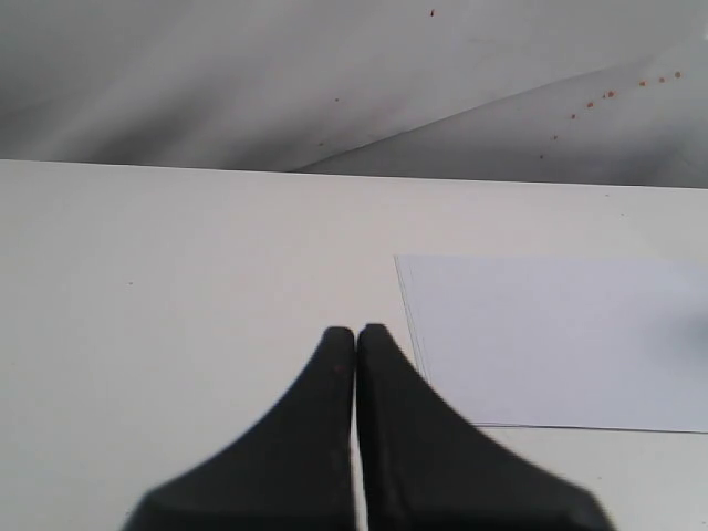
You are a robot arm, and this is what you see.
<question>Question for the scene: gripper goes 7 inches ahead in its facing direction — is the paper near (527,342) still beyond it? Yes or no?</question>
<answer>Yes.</answer>
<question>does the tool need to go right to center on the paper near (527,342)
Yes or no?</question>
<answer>Yes.</answer>
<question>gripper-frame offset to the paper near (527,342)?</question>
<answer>Right: 5.5 inches; down: 6.3 inches; forward: 11.2 inches.</answer>
